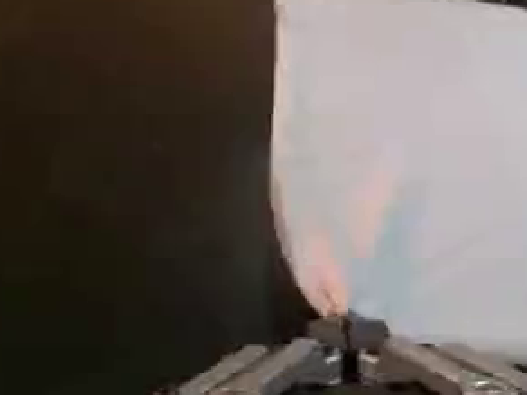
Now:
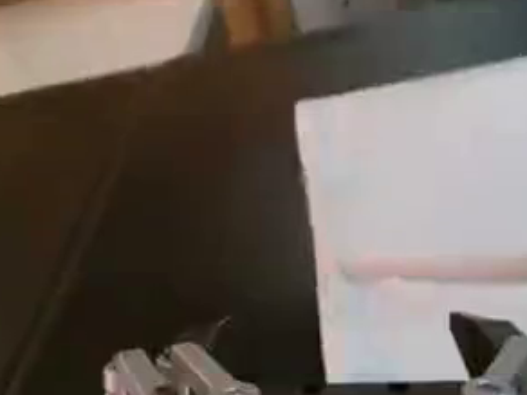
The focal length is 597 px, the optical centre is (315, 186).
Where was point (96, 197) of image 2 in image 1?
out of view
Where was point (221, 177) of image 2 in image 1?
[134, 82]
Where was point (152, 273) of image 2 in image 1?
[2, 165]
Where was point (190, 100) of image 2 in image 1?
out of view
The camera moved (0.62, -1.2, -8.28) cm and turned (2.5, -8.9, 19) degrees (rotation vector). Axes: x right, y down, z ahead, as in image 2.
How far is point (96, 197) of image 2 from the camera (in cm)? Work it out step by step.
Same point in image 1: out of view, so can't triangulate
Depth by eye ≈ 50.1 cm
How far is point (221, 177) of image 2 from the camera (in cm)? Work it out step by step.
Same point in image 1: (134, 82)
Lens distortion: small
Corrected for the turn = (134, 82) rotated by (-2.5, 8.9, -19) degrees = (212, 158)
Shift in y = 158 − 177 = -19 px
Pixels from centre = 158 − 186 = -28 px
Depth = (focal length × move down − pixels from centre × move ahead) / shift = (597 × (-1.2) − (-28) × (-8.28)) / (-19) = (-716.4 − 231.84) / (-19) = -948.24 / (-19) = 49.9 cm
